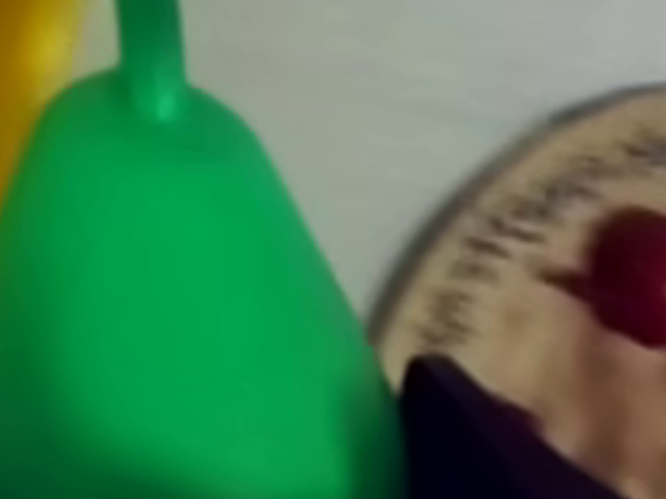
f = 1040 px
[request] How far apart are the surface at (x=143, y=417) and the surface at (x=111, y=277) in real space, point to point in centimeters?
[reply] 1.7 cm
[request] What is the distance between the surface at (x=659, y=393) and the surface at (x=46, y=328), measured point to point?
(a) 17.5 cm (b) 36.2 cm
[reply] (b) 36.2 cm
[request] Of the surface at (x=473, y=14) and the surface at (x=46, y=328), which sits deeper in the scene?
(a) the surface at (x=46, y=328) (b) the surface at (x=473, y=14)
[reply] (b) the surface at (x=473, y=14)
